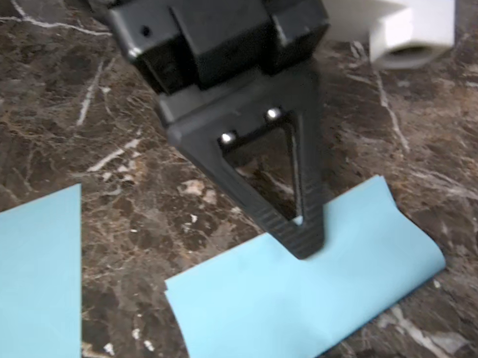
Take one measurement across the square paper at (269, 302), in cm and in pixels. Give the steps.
Real size ≈ 12.2 cm
Opposite edges: (187, 349), (413, 223)
Apparent size = √((413 - 187)² + (349 - 223)²) = 259 px
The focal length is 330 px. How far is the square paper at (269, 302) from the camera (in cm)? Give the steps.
Depth = focal length × real size / apparent size = 330 × 12.2 / 259 = 15.5 cm
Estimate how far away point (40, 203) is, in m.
0.213
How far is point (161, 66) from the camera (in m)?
0.111
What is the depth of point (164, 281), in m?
0.172
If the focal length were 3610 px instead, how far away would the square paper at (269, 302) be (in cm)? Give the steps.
Depth = focal length × real size / apparent size = 3610 × 12.2 / 259 = 170.0 cm
